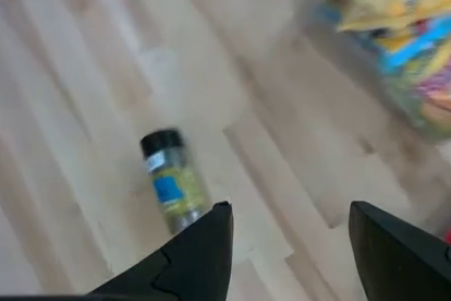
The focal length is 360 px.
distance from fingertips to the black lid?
10.7 in
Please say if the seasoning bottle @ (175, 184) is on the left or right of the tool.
Left
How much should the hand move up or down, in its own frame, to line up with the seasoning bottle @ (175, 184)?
3.3 in down
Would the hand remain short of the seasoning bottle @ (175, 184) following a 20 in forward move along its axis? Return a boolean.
False
